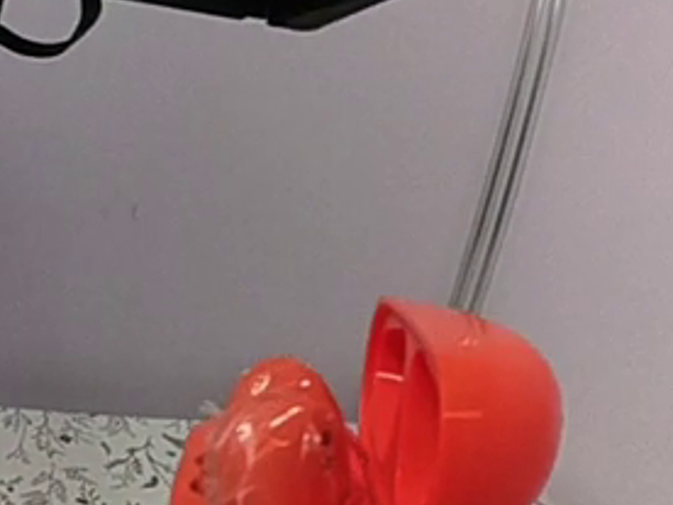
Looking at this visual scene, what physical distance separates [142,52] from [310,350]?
0.405 metres

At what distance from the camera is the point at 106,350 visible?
2.843 feet

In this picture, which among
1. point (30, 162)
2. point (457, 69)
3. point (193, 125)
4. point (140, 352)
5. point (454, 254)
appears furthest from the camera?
point (454, 254)

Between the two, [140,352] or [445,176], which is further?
[445,176]

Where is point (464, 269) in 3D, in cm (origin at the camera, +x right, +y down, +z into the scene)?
(16.1, 2.3, 104.6)

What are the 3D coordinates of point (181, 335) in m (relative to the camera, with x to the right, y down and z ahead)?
(-0.168, 0.093, 0.901)

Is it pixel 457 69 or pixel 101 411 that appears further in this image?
pixel 457 69

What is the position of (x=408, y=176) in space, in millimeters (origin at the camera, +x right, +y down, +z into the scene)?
(84, -88, 969)

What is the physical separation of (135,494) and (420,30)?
57.7 cm

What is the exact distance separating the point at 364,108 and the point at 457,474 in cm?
86.1

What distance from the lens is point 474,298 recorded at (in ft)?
3.439

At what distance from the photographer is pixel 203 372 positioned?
93.0 centimetres

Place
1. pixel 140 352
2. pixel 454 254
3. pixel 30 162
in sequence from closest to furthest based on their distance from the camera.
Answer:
pixel 30 162 < pixel 140 352 < pixel 454 254

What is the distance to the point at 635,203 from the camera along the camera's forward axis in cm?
84.3

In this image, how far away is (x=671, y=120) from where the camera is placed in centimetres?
80.6

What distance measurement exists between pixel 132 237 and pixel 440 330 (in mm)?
791

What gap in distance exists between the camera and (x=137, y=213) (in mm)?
833

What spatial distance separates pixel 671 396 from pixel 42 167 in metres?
0.656

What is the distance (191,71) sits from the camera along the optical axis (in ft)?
2.654

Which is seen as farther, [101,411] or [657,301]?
[101,411]

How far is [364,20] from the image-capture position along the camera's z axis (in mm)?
878

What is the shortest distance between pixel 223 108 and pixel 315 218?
170 millimetres

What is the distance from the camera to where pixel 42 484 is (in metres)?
0.665
